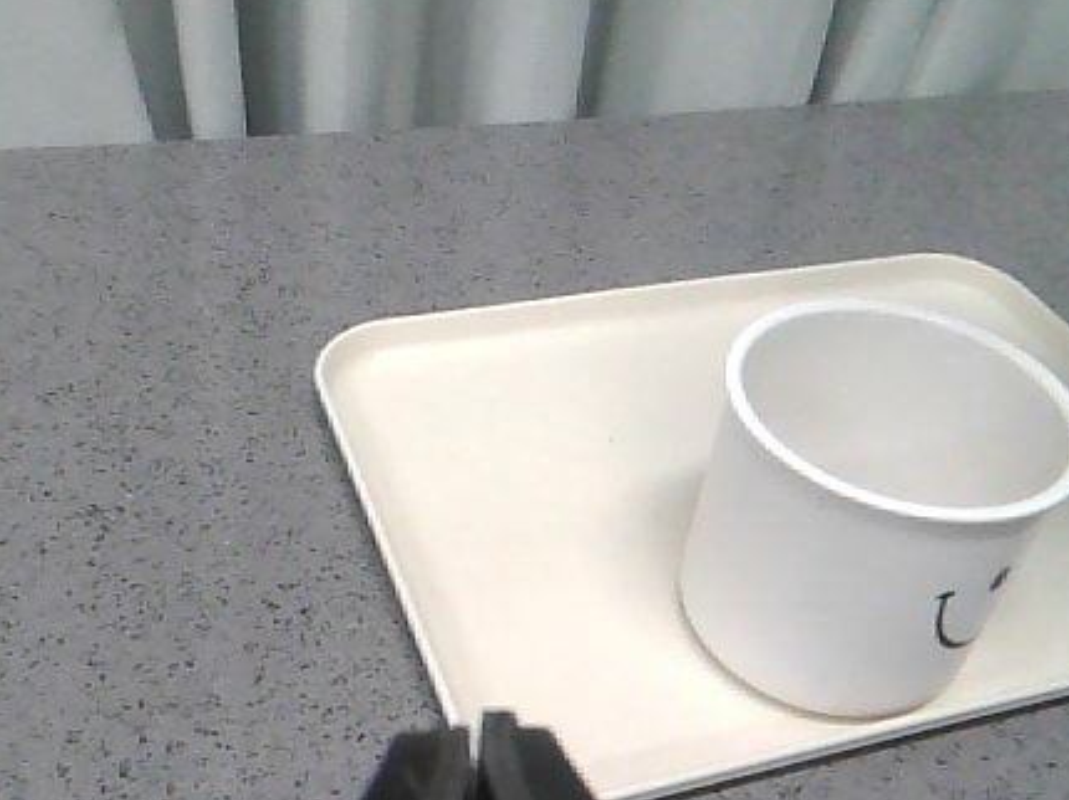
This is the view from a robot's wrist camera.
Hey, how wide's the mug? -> 0.080 m
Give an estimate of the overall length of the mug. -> 0.116 m
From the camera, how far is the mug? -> 0.371 m
